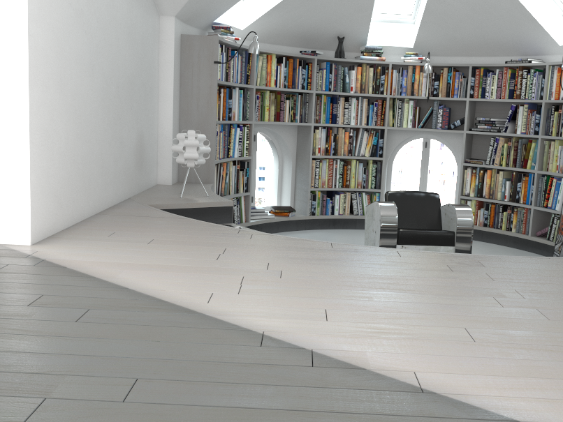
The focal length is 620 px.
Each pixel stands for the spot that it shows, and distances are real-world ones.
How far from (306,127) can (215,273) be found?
16.0 feet

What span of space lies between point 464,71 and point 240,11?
282 cm

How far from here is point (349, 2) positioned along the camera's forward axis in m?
6.79

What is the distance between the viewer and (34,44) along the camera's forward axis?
296cm

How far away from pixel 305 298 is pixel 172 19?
12.4 ft

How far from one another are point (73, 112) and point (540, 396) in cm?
285

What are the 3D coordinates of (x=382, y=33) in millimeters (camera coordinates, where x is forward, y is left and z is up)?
(7490, -1231, 2171)

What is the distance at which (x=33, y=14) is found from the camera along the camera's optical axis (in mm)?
2930

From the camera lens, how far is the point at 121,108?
4.40m

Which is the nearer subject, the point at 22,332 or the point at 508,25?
the point at 22,332

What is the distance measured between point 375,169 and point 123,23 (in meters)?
4.02

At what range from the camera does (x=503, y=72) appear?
22.7 ft

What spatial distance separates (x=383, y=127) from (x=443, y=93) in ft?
2.63

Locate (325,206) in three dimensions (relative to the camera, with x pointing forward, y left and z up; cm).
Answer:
(753, -54, 6)

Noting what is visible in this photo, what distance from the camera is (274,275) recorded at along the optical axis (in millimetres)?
2683

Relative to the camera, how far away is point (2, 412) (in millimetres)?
1416

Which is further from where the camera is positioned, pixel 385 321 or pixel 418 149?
pixel 418 149

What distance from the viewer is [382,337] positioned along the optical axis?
199cm

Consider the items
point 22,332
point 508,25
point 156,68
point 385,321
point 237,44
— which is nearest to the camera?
point 22,332

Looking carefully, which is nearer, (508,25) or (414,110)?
(508,25)

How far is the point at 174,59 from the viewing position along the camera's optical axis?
5.48m

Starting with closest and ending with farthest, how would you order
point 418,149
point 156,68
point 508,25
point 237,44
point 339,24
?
point 156,68 < point 237,44 < point 508,25 < point 339,24 < point 418,149

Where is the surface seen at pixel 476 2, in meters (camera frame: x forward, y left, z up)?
(6.56, -2.10, 2.24)
